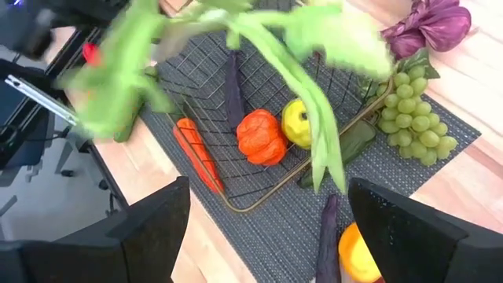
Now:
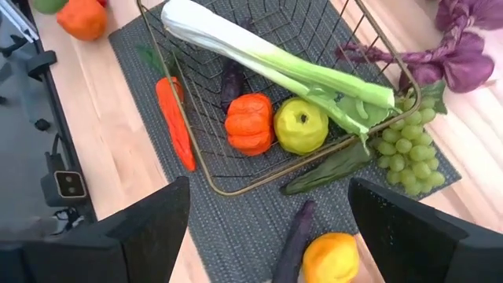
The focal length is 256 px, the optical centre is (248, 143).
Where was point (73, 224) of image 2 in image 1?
hidden
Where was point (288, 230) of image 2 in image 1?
[320, 227]
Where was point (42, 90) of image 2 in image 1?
[92, 159]
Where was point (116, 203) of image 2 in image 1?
hidden
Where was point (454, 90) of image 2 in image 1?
[439, 50]
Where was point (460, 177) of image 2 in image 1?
[479, 133]
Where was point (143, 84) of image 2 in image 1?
[164, 131]
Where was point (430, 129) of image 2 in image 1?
[431, 92]
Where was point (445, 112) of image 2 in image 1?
[437, 76]
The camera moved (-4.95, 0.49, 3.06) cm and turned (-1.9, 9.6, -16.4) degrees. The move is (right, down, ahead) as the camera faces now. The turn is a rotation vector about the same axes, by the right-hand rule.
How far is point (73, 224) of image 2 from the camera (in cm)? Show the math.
In image 1: hidden, so can't triangulate
Estimated depth ≈ 39.6 cm
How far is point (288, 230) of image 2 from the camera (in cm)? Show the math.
In image 1: (320, 227)
Lens distortion: small
With the camera's turn undone = (320, 227) rotated by (1.9, -9.6, 16.4) degrees = (251, 226)
Shift in x = 251 − 288 = -37 px
Pixels from centre = 251 − 248 = 3 px
Depth = (focal length × move right − pixels from centre × move ahead) / shift = (256 × (-4.95) − 3 × 3.06) / (-37) = (-1267.2 − 9.18) / (-37) = -1276.38 / (-37) = 34.5 cm
